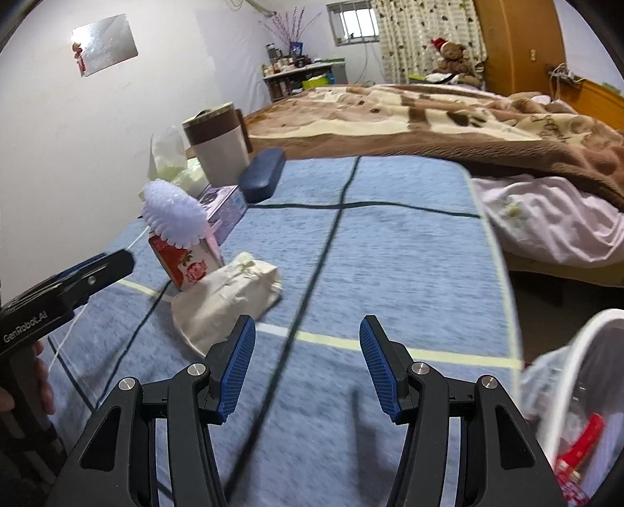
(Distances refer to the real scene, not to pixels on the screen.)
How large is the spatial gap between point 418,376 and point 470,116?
846mm

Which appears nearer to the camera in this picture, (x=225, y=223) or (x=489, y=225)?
(x=489, y=225)

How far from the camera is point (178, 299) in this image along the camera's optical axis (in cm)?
17.8

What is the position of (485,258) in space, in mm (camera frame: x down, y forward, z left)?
(3, 173, -149)

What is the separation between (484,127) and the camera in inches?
20.95

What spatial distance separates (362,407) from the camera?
4.74 inches

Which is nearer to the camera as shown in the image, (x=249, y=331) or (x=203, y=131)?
(x=249, y=331)

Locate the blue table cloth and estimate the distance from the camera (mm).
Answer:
(391,251), 204 mm

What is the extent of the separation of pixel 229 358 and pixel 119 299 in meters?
0.261

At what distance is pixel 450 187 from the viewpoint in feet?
0.840

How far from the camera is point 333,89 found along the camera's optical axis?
1217 millimetres

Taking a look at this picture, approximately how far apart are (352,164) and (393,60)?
2287mm

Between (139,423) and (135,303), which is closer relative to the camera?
(139,423)

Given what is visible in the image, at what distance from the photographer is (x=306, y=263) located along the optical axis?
21.5 centimetres

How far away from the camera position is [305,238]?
0.787ft

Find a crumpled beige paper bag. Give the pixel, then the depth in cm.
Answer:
[226,299], 16.3 cm

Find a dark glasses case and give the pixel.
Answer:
(261, 173)

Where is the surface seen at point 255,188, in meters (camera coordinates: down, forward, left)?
(-0.086, 0.310, 0.074)

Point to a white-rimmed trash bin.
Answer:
(570, 355)

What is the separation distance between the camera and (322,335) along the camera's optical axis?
0.530ft

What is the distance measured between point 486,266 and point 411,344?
98 mm
